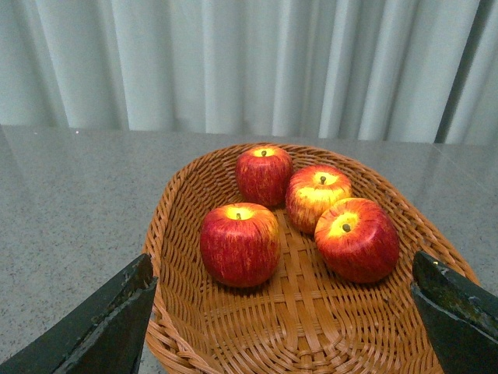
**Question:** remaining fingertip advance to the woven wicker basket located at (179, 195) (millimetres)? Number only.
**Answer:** 198

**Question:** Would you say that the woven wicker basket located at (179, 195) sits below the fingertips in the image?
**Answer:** no

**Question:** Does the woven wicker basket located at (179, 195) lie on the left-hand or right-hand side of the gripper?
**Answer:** left

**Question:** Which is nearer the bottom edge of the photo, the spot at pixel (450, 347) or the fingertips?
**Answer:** the spot at pixel (450, 347)

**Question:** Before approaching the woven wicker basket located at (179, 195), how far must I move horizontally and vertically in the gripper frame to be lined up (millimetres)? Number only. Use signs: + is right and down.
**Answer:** [-80, 95]

